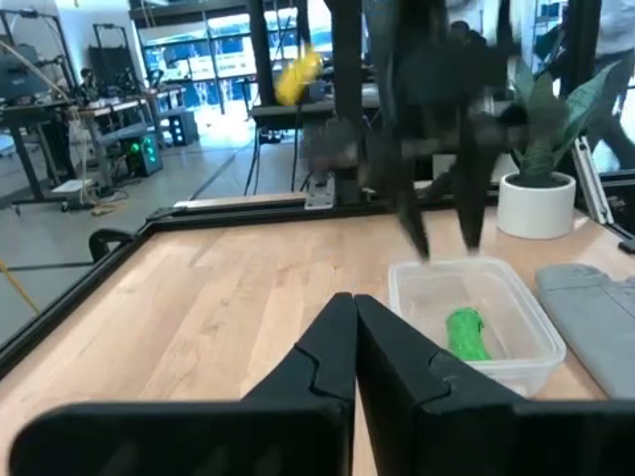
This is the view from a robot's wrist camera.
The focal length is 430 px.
the spot at (139, 66) z-depth ... 4.77 m
the spot at (102, 123) observed depth ... 4.60 m
the spot at (13, 299) distance to camera ... 2.48 m
the spot at (466, 189) camera range ... 0.29 m
the spot at (240, 386) depth from viewpoint ... 0.38 m
less depth (the spot at (82, 307) vs the spot at (167, 91)) ... The spot at (82, 307)
